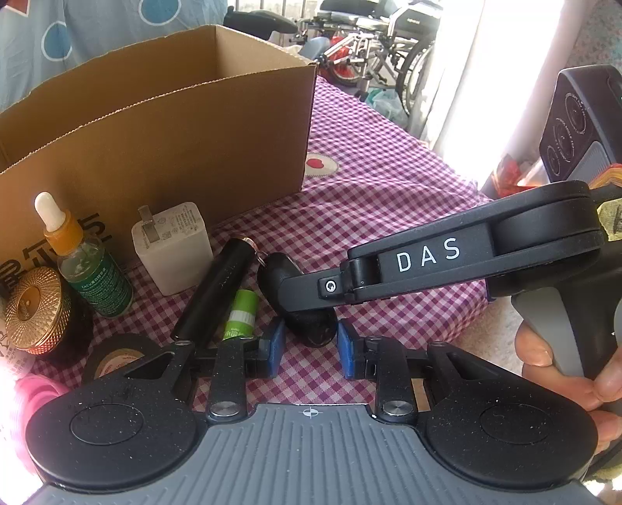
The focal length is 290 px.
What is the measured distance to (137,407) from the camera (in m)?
0.05

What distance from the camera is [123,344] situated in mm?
134

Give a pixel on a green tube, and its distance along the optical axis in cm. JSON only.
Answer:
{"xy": [241, 315], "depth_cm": 15.3}

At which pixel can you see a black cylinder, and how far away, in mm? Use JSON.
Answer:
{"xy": [218, 291], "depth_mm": 154}

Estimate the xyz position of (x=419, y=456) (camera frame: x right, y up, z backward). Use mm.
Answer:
(21, -40, -45)

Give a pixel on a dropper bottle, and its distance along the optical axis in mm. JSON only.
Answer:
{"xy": [93, 272], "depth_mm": 123}

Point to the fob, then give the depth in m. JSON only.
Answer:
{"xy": [311, 326], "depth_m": 0.139}

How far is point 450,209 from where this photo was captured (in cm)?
24.8

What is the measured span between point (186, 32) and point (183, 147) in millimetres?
214

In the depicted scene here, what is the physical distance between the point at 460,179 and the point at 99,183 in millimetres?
314

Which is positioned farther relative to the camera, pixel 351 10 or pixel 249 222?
pixel 351 10

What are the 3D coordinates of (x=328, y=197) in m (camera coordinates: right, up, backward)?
(0.014, 0.048, -0.235)

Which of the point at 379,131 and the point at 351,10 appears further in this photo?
the point at 351,10

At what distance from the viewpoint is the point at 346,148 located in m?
0.28

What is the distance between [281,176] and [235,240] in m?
0.06

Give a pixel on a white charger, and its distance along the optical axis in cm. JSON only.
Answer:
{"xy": [175, 245], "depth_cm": 14.3}

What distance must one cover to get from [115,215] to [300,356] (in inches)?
5.44

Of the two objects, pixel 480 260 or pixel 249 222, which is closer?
pixel 480 260

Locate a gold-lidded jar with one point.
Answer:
[31,307]

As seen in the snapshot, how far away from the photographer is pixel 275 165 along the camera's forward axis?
7.74 inches

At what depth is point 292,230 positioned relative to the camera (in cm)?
21.1

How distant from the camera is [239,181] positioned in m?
0.19

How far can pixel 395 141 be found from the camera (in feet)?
1.01
